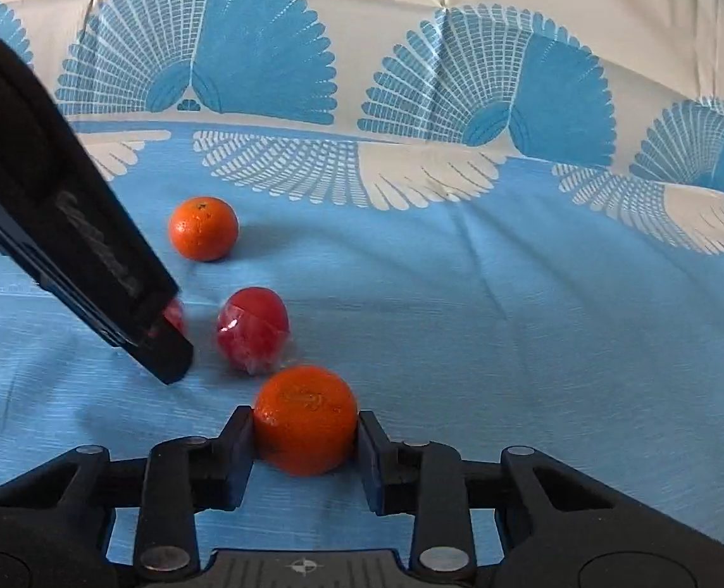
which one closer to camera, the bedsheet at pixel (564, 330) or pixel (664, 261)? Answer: The bedsheet at pixel (564, 330).
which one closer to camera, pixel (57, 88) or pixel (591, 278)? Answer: Pixel (591, 278).
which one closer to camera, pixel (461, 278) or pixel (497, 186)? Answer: Pixel (461, 278).
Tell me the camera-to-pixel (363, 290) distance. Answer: 23.6 centimetres.
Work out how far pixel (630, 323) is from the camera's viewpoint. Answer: 23.7 centimetres.
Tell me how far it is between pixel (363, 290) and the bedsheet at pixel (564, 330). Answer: 10.5 centimetres.
